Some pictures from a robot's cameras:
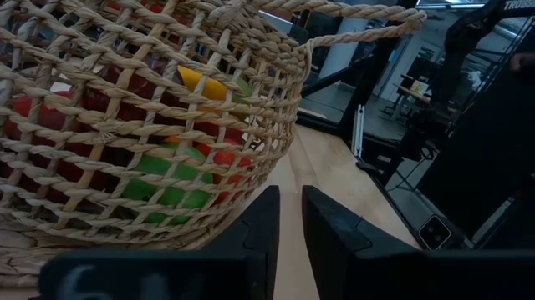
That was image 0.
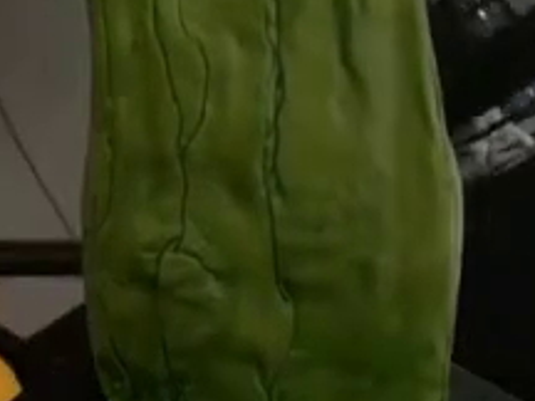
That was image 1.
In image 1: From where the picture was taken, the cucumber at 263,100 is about eight centimetres away.
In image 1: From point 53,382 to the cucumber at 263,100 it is four centimetres.
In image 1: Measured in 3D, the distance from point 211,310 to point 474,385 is three centimetres.
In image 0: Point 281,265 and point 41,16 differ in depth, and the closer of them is point 41,16.
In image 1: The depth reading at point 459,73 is fifty-five centimetres.
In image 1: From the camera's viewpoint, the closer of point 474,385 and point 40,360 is point 474,385.
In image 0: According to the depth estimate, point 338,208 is eight centimetres from the camera.
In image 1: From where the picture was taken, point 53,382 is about eight centimetres away.
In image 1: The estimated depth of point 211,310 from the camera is eight centimetres.
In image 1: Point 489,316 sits two hundred thirty-four centimetres from the camera.
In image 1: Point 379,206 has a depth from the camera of eight centimetres.
